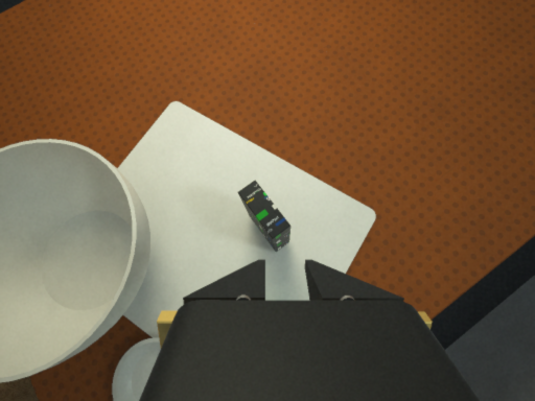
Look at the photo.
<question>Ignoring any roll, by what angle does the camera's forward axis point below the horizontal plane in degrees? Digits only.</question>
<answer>73</answer>
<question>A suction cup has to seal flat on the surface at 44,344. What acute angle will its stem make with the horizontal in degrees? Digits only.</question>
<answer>28</answer>
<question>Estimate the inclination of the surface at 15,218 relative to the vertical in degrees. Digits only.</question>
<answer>30</answer>
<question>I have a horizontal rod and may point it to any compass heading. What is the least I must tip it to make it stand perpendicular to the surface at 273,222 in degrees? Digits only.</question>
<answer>90</answer>
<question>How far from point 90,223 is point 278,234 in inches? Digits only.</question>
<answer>10.5</answer>
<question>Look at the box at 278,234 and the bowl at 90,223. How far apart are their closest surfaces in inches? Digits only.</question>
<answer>3.8</answer>
